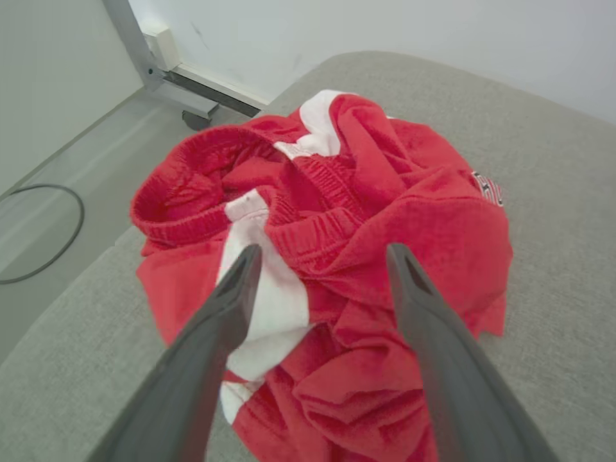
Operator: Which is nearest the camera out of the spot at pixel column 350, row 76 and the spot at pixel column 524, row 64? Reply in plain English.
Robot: The spot at pixel column 350, row 76.
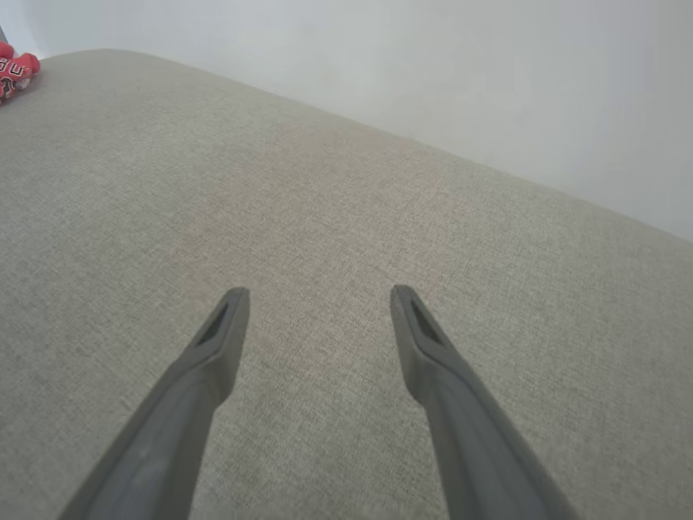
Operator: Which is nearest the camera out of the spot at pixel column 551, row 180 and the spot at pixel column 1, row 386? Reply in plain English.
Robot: The spot at pixel column 1, row 386.
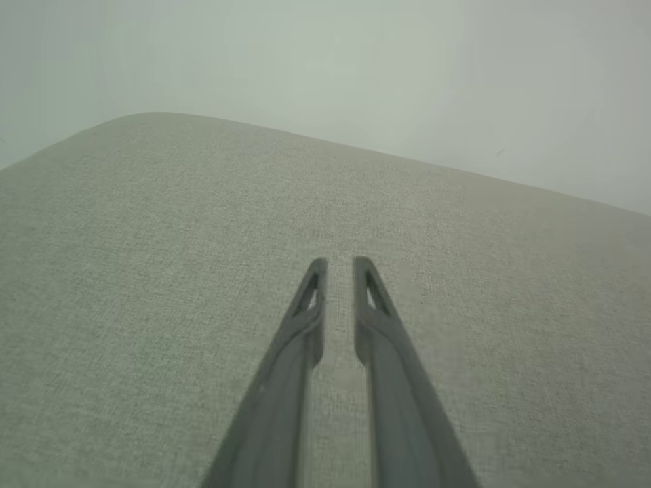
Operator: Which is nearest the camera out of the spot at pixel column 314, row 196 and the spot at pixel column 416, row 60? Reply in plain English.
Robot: The spot at pixel column 314, row 196.
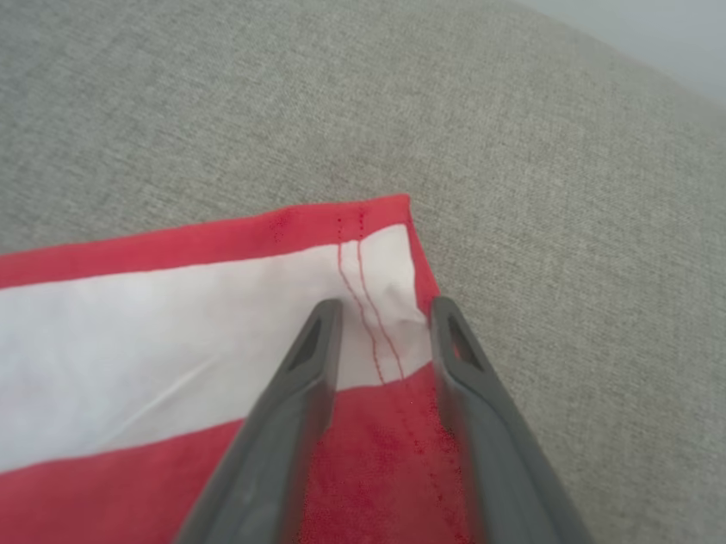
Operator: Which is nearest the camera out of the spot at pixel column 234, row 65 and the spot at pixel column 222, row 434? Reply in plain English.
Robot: The spot at pixel column 222, row 434.
